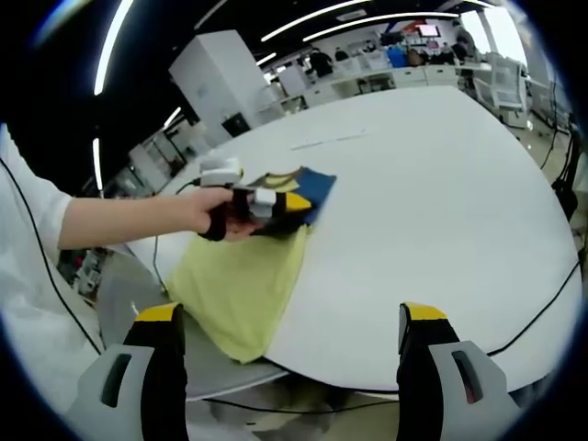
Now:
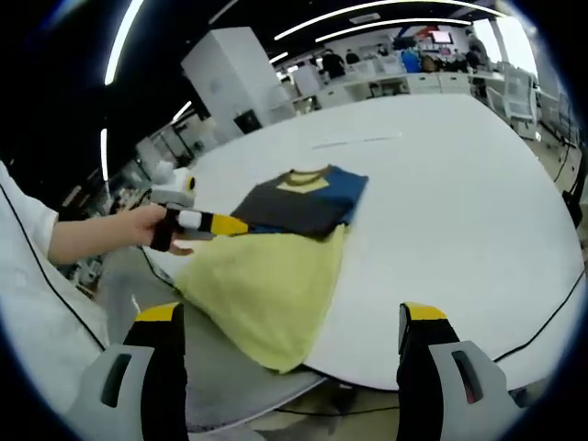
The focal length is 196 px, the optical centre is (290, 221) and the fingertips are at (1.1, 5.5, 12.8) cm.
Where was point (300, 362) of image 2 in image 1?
[261, 354]
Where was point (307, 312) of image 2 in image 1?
[268, 308]
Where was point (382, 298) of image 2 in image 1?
[350, 295]
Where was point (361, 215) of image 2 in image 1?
[326, 214]
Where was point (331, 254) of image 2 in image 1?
[292, 254]
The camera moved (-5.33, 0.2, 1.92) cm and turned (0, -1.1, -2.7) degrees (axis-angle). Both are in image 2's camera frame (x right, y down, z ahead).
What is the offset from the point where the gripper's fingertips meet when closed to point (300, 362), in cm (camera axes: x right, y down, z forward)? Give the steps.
In image 1: (261, 354)
Lens distortion: too large to triangulate
Depth by eye ≈ 18.3 cm
Right of the camera ≈ 1.2 cm
Down from the camera ≈ 16.4 cm
From the fingertips = (right, down, depth) - fingertips = (1.2, 16.4, 18.3) - (1.1, 5.5, 12.8) = (0.1, 10.9, 5.5) cm
Between the fingers? no
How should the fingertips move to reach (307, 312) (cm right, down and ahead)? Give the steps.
In image 1: (268, 308)
Lens distortion: too large to triangulate
Depth by eye ≈ 23.2 cm
Right of the camera ≈ 2.2 cm
Down from the camera ≈ 11.9 cm
From the fingertips = (right, down, depth) - fingertips = (2.2, 11.9, 23.2) - (1.1, 5.5, 12.8) = (1.1, 6.4, 10.4) cm
Between the fingers? no
